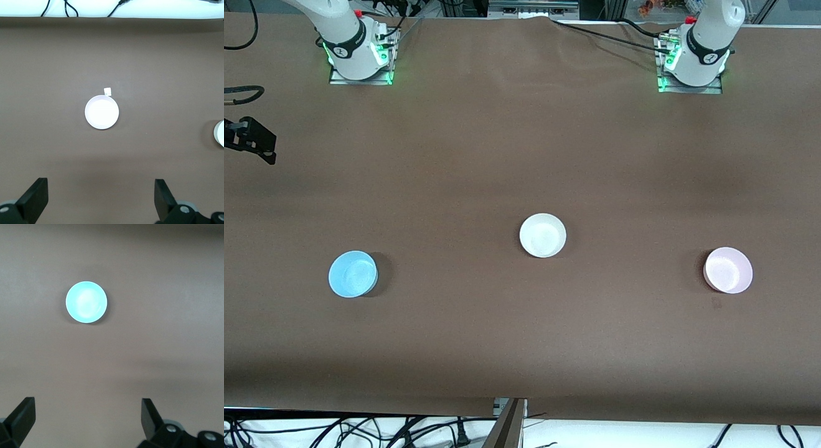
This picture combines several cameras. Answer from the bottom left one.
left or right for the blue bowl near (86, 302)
left
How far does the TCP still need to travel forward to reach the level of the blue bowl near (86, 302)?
0.418m
